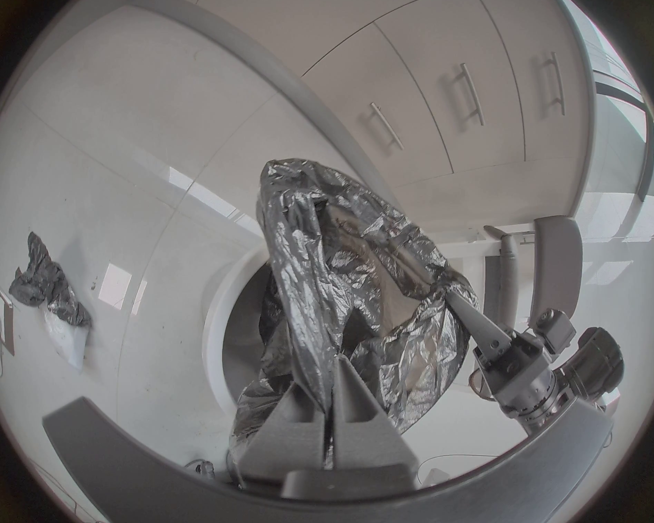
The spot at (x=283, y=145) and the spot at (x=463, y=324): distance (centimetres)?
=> 52.1 cm
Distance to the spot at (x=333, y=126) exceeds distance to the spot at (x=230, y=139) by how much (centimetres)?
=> 16.8 cm
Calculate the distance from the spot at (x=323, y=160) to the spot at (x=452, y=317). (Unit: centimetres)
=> 55.5 cm
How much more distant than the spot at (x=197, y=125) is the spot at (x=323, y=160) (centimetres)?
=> 26.4 cm
